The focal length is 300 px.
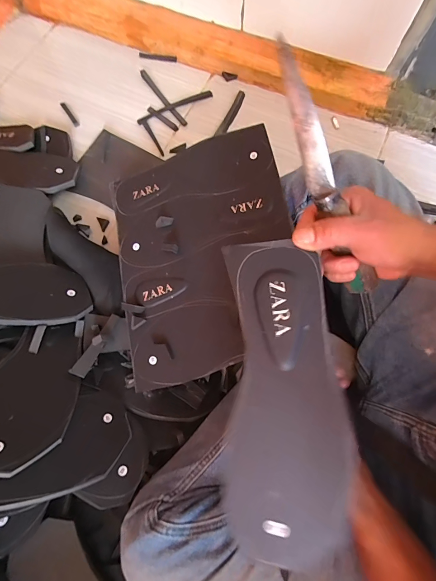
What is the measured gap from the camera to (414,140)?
62.2 cm

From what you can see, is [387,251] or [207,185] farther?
[207,185]

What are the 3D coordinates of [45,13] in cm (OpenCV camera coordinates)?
(-40.3, -64.9, 71.4)

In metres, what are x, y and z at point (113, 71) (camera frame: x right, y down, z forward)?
(-0.231, -0.486, 0.674)

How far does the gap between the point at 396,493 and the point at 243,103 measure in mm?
704

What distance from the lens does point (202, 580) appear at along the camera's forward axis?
0.295 meters

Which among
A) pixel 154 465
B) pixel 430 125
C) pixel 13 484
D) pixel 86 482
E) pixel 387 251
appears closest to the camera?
pixel 387 251

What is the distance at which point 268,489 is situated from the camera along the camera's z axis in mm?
252

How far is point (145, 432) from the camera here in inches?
16.25

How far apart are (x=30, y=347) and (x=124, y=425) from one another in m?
0.160

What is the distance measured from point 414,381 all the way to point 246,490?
238 mm

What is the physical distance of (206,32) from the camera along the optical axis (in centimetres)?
64.2

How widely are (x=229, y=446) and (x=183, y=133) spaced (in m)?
0.590

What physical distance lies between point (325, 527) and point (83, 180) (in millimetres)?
617

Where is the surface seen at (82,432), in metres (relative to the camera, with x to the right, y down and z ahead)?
(-0.162, 0.171, 0.366)

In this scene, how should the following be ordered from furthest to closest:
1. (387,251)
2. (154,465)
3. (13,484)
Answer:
(154,465), (13,484), (387,251)

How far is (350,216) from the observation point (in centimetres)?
24.4

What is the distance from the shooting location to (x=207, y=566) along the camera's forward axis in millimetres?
299

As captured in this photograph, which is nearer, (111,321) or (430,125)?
(111,321)

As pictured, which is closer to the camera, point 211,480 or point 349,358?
point 211,480

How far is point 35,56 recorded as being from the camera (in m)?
0.695

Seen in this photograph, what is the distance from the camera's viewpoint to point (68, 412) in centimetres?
37.3

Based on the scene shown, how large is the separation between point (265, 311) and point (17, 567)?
0.403m
